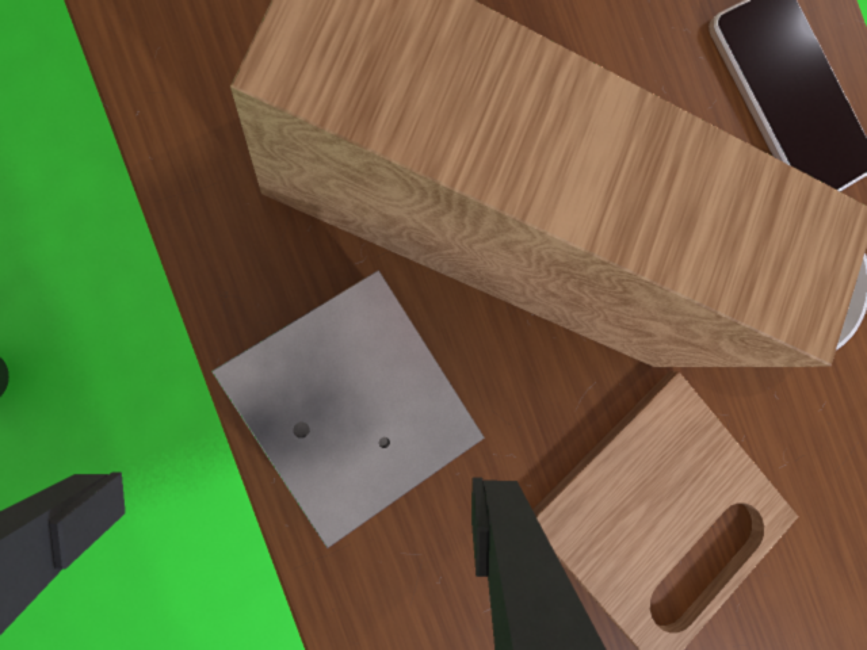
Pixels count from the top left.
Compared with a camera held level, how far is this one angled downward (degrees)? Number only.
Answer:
78
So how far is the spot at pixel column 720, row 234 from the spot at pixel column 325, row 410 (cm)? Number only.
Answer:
19
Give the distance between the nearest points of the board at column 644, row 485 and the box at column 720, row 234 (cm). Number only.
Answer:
1
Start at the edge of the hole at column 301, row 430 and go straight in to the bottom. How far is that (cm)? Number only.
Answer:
1
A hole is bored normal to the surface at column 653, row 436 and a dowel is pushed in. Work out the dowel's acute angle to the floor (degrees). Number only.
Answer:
90
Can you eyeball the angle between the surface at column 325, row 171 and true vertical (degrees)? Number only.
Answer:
0
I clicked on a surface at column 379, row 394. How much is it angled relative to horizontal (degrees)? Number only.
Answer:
0
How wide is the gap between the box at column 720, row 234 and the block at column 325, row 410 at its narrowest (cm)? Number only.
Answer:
2
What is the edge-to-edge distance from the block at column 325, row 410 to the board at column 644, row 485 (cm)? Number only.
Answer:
7
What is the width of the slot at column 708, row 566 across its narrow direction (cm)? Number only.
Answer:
3
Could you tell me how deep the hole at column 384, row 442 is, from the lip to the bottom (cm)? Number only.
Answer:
1
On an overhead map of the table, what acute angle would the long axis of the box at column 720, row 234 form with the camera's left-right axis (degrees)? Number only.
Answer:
22
